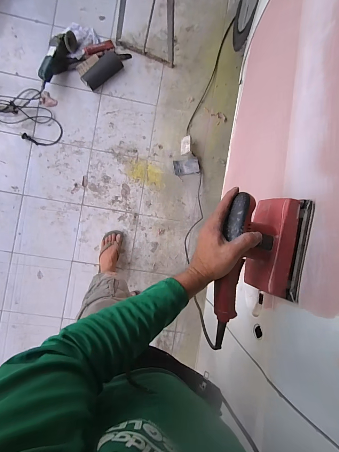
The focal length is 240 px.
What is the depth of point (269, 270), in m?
0.408
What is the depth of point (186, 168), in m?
1.336
